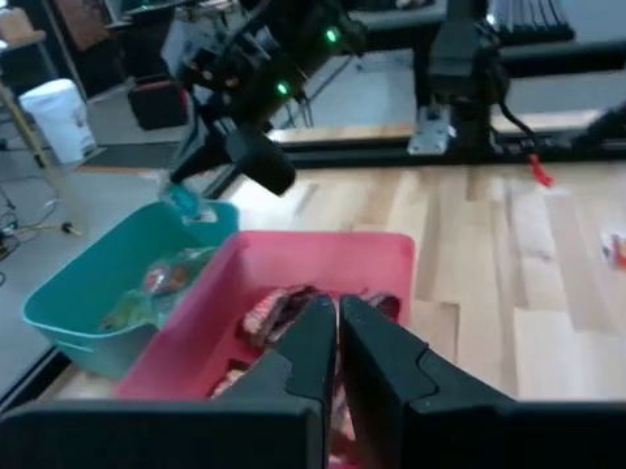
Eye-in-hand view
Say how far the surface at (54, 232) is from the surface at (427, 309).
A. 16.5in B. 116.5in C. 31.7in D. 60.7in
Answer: B.
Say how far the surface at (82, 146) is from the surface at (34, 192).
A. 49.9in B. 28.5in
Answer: B.
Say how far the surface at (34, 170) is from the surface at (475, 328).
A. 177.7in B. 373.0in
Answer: A.
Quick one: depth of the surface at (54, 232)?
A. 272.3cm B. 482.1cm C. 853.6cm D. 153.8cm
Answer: A.
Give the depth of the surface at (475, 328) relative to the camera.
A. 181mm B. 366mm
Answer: B.
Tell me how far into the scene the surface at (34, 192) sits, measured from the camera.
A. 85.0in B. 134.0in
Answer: B.
